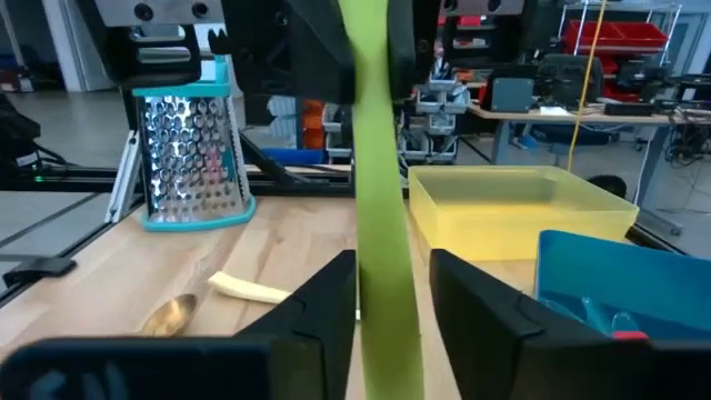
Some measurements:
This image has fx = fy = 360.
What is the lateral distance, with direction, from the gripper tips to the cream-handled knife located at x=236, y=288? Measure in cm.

13.3 cm left.

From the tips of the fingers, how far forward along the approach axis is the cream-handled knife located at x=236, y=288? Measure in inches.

Approximately 8.3 in.

